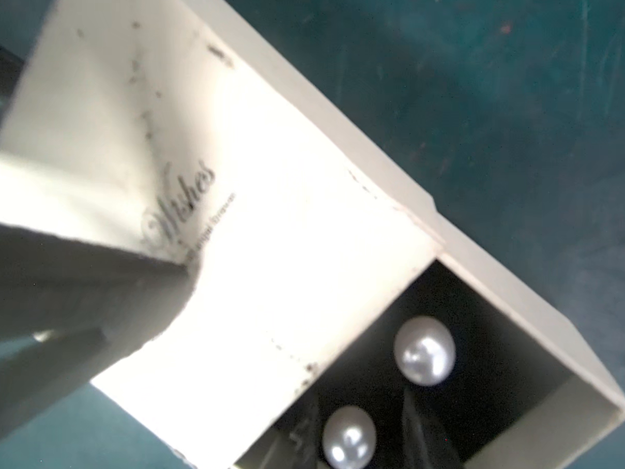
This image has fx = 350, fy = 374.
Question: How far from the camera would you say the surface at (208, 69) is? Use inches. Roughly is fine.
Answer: 3 inches

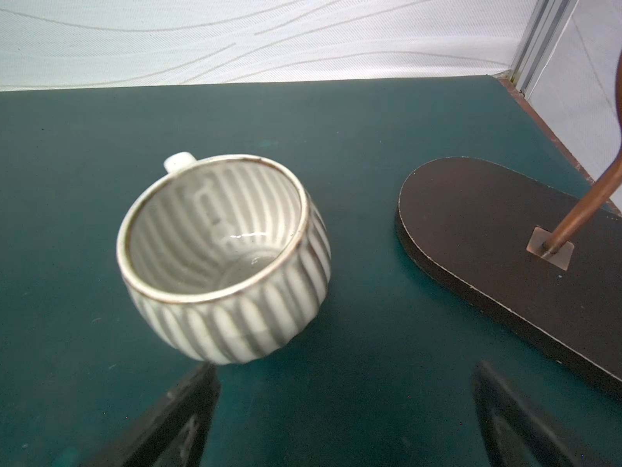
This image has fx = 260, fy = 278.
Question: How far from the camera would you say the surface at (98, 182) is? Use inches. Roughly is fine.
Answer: 11 inches

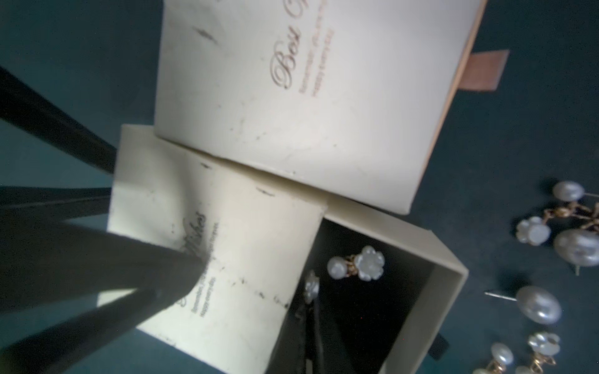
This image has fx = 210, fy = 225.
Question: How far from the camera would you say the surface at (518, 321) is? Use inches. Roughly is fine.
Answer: 4 inches

